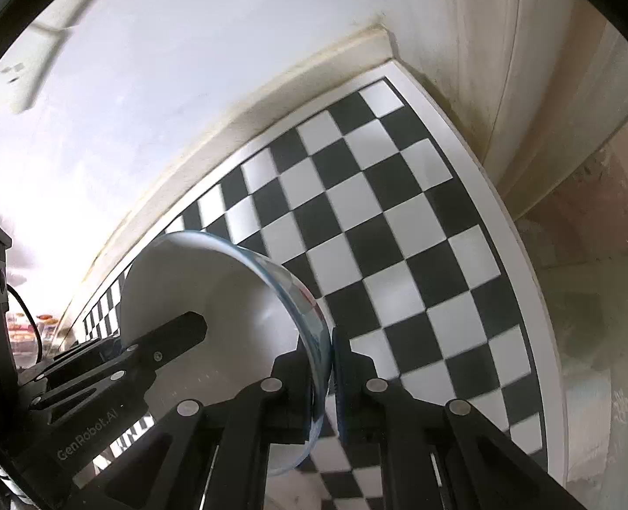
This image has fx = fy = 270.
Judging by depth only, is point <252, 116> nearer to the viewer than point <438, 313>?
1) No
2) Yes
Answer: 1
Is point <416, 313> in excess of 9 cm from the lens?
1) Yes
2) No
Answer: 1
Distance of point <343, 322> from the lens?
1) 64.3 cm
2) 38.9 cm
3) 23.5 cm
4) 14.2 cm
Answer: 3
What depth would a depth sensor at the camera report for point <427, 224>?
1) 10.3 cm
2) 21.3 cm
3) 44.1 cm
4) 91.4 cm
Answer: 2
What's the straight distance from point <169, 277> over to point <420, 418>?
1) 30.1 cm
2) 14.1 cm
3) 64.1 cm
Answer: 2
